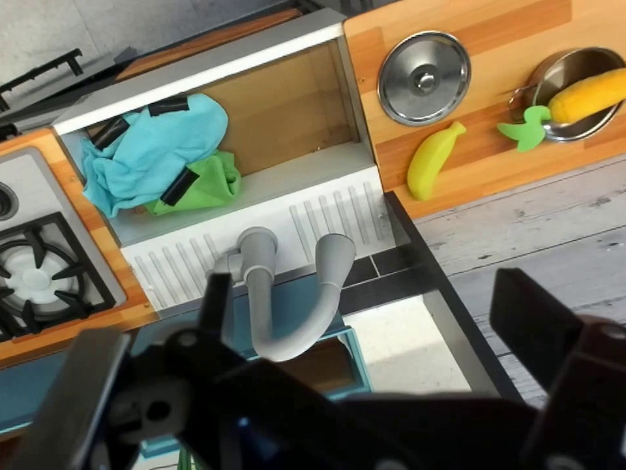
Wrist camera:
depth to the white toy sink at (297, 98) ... 59.8 centimeters.
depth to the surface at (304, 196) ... 56.3 centimeters.
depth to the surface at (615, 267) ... 44.4 centimeters.
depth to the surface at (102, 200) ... 55.1 centimeters.
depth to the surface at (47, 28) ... 94.5 centimeters.
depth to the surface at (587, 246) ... 47.5 centimeters.
